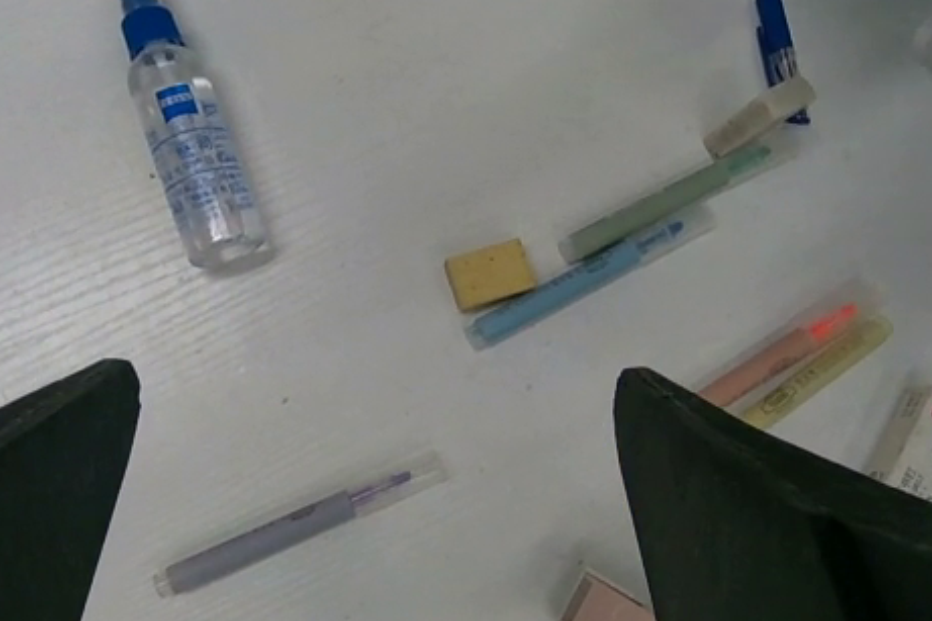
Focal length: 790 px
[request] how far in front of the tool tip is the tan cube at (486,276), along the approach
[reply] 12.9 centimetres
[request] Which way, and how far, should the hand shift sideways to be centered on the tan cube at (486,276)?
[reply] right: 4.0 centimetres
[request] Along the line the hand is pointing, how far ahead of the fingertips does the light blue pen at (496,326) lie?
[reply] 11.3 centimetres
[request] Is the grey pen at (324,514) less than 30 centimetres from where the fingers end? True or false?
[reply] true
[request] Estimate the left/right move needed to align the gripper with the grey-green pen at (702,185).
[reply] right: 13.6 centimetres
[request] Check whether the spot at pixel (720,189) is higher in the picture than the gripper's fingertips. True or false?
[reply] true
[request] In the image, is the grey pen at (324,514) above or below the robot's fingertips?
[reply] below
